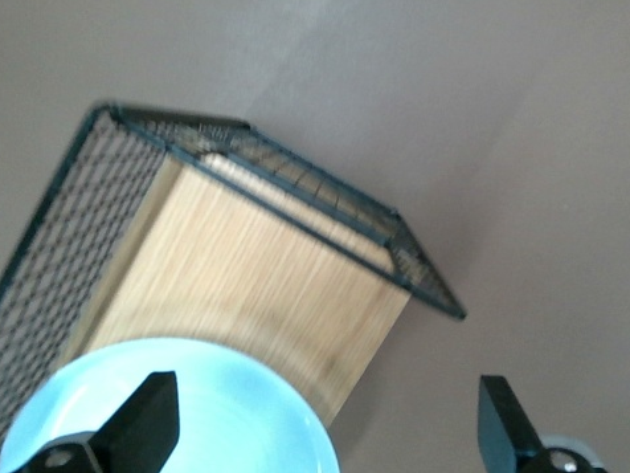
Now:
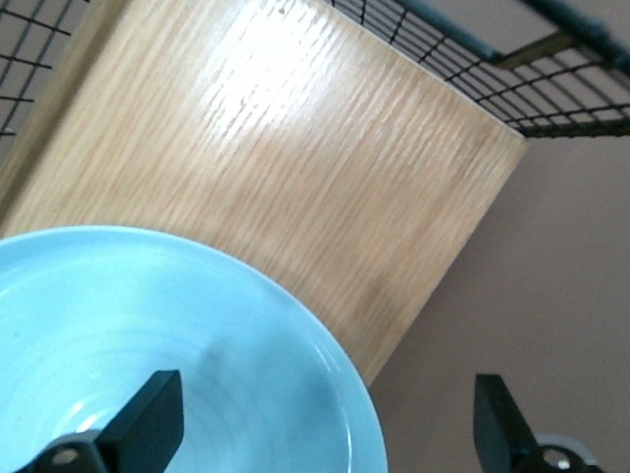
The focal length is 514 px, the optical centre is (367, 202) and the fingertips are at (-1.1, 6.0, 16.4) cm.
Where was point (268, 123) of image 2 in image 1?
[257, 265]
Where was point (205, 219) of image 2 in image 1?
[222, 323]
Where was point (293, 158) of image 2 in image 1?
[274, 285]
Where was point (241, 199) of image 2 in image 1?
[243, 310]
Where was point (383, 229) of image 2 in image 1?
[334, 325]
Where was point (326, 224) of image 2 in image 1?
[298, 324]
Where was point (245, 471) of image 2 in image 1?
out of view
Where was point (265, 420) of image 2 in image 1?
[263, 445]
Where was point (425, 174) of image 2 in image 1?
[358, 292]
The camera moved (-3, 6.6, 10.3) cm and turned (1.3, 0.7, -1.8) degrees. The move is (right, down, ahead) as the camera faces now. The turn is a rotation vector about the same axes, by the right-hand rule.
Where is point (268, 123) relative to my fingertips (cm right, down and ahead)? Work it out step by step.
In image 1: (257, 265)
Lens distortion: small
With the camera's turn undone = (257, 265) rotated by (-1.3, -0.7, 1.8) degrees = (248, 273)
Parallax in y = 273 - 123 = 150 px
Pixels from centre = 273 - 202 = 71 px
Depth = (focal length * move down - pixels from centre * move ahead) / parallax = (514 * 6.6 - 71 * 10.3) / 150 = (3392.4 - 731.3) / 150 = 2661.1 / 150 = 17.7 cm
Right of the camera = (x - centre x) * depth / focal length = (268 - 367) * 17.7 / 514 = -3.4 cm
Down from the camera = (y - centre y) * depth / focal length = (123 - 202) * 17.7 / 514 = -2.7 cm
From the fingertips = (right, down, depth) - fingertips = (-3.4, -2.7, 17.7) - (-1.1, 6.0, 16.4) = (-2.3, -8.7, 1.3) cm
Between the fingers? no
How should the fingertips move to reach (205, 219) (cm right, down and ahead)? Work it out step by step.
In image 1: (222, 323)
Lens distortion: small
With the camera's turn undone = (222, 323) rotated by (-1.3, -0.7, 1.8) degrees = (210, 331)
Parallax in y = 331 - 219 = 112 px
Pixels from centre = 331 - 202 = 129 px
Depth = (focal length * move down - pixels from centre * move ahead) / parallax = (514 * 6.6 - 129 * 10.3) / 112 = (3392.4 - 1328.7) / 112 = 2063.7 / 112 = 18.4 cm
Right of the camera = (x - centre x) * depth / focal length = (205 - 367) * 18.4 / 514 = -5.8 cm
Down from the camera = (y - centre y) * depth / focal length = (219 - 202) * 18.4 / 514 = 0.6 cm
From the fingertips = (right, down, depth) - fingertips = (-5.8, 0.6, 18.4) - (-1.1, 6.0, 16.4) = (-4.7, -5.4, 2.0) cm
Between the fingers? no
